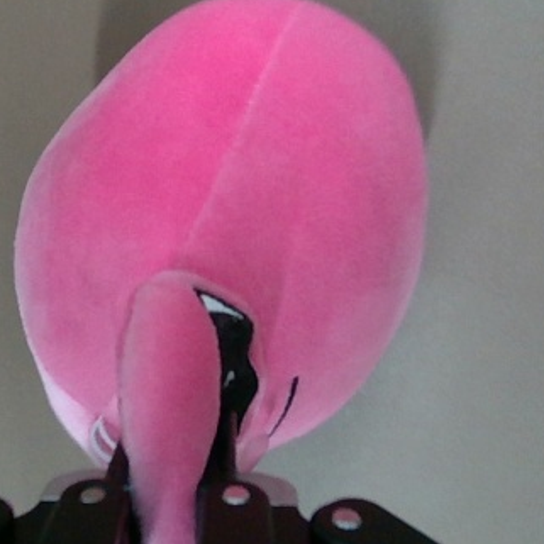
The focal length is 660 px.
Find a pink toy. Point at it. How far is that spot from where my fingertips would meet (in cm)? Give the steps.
Where the fingertips would meet: pixel (180, 475), depth ~ 16.4 cm
Pink toy: pixel (234, 187), depth ~ 16.0 cm
Ahead = object depth - fingertip depth = 16.0 - 16.4 = -0.4 cm
Right of the fingertips ~ 1.3 cm
Down from the fingertips ~ -7.2 cm
Distance = sqrt(ahead**2 + right**2 + down**2) = sqrt((-0.4)**2 + 1.3**2 + (-7.2)**2) = 7.3 cm
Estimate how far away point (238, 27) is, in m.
0.184
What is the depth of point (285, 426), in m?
0.172
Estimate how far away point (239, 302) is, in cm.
15.0
